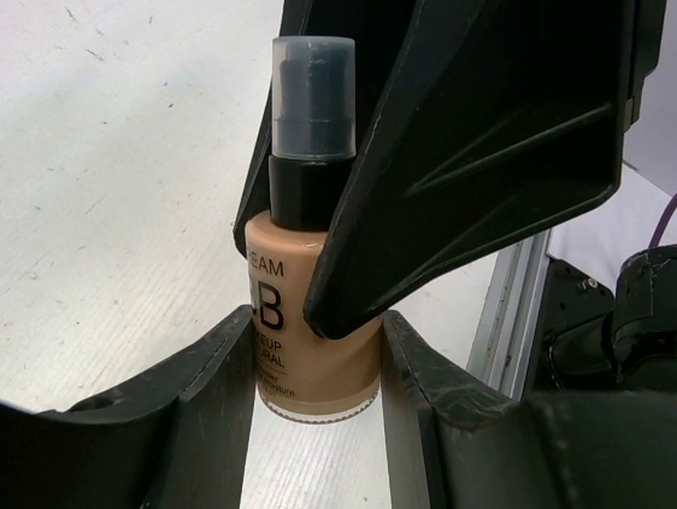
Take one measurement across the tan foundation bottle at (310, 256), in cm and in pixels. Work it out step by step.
Actual span ≈ 9.5 cm
Endpoints: (293, 36), (324, 421)
Span in pixels = √((324 − 293)² + (421 − 36)²) = 386 px
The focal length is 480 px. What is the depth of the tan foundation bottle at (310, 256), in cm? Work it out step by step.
Distance from the camera = focal length × actual span / span in pixels = 480 × 9.5 / 386 = 11.8 cm
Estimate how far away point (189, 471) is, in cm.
8.3
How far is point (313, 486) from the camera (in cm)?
28.8
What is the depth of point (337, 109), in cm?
10.9
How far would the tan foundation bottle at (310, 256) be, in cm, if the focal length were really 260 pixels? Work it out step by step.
Distance from the camera = focal length × actual span / span in pixels = 260 × 9.5 / 386 = 6.4 cm
